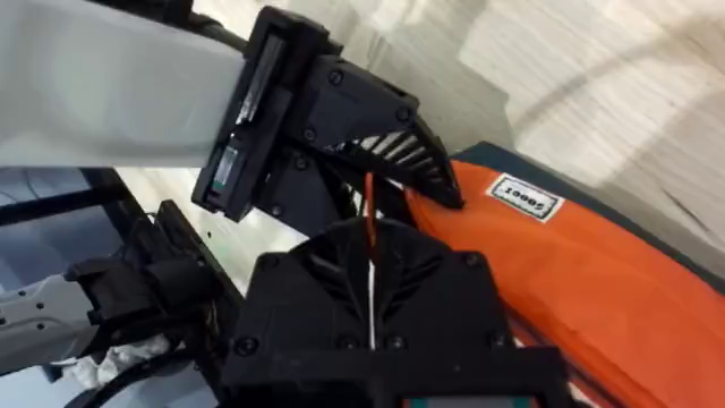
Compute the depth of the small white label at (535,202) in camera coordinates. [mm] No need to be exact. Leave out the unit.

224

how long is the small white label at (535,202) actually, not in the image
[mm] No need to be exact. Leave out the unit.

37

